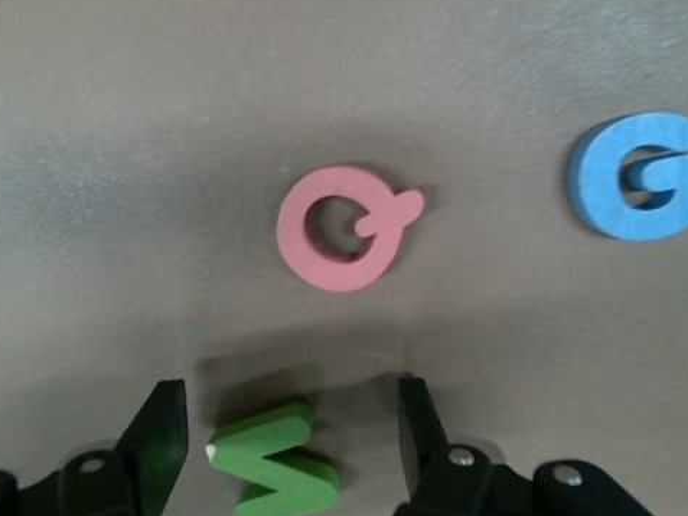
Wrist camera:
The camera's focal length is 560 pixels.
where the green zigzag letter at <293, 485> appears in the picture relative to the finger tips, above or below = below
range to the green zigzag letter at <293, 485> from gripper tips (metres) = 0.022
